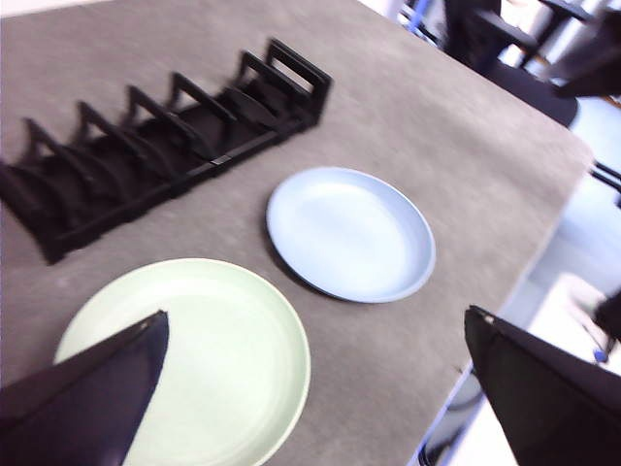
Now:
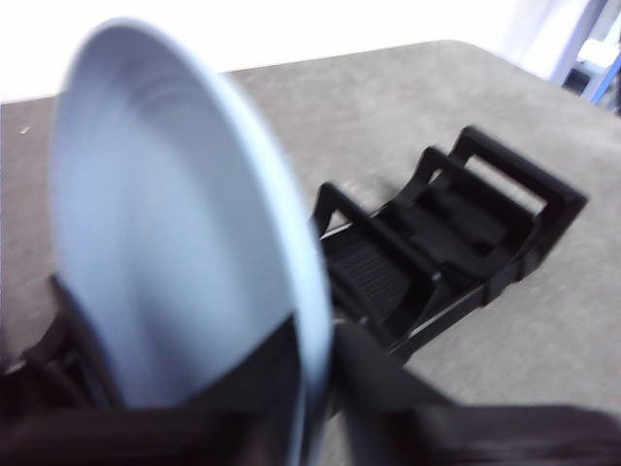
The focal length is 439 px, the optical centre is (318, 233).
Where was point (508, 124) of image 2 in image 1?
[323, 38]
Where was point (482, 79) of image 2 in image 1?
[311, 2]
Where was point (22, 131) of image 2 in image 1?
out of view
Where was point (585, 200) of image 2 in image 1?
[331, 81]
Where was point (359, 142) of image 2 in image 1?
[210, 51]
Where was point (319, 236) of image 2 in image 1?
[176, 107]
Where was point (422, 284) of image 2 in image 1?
[227, 123]
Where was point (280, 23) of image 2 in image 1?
out of view
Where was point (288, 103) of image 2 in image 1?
[155, 23]
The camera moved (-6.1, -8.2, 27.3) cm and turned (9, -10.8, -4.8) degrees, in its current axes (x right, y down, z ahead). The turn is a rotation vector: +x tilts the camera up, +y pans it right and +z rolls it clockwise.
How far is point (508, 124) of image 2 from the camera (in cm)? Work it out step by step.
Same point in image 1: (323, 38)
Lens distortion: small
With the camera's turn undone = (323, 38) rotated by (-9, 10.8, 4.8) degrees = (418, 117)
Disparity in x = 418 - 508 = -90 px
Pixels from centre = 418 - 318 = 100 px
Depth = (focal length × move right - pixels from centre × move ahead) / disparity = (439 × (-6.1) - 100 × 27.3) / (-90) = (-2677.9 - 2730) / (-90) = -5407.9 / (-90) = 60.1 cm
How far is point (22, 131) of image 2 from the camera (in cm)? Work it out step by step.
Same point in image 1: out of view, so can't triangulate
Depth ≈ 42.0 cm
